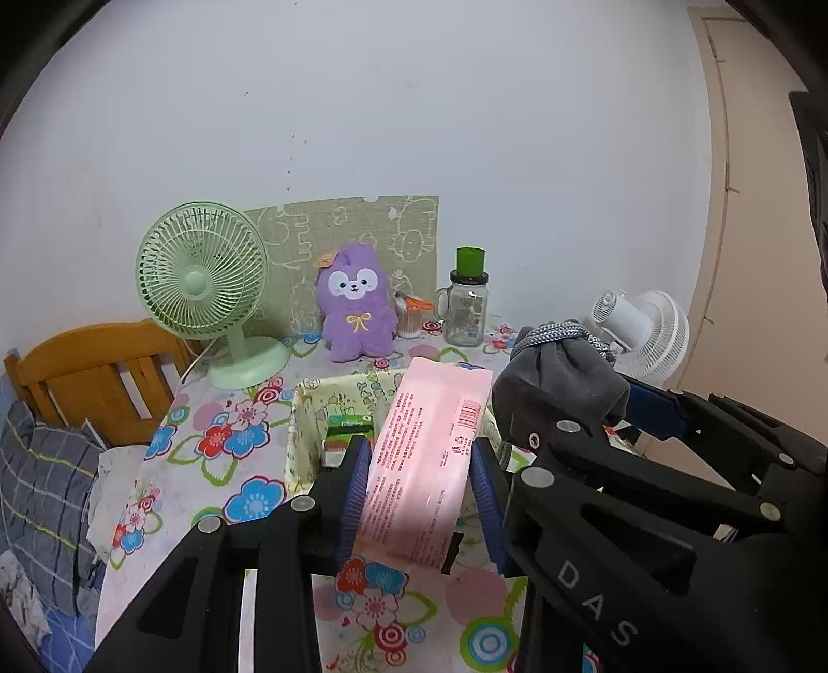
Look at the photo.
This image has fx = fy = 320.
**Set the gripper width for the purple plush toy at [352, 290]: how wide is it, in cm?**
The breadth of the purple plush toy at [352, 290] is about 12.6cm.

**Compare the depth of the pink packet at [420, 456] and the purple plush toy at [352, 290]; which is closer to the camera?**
Of the pink packet at [420, 456] and the purple plush toy at [352, 290], nearest the camera position is the pink packet.

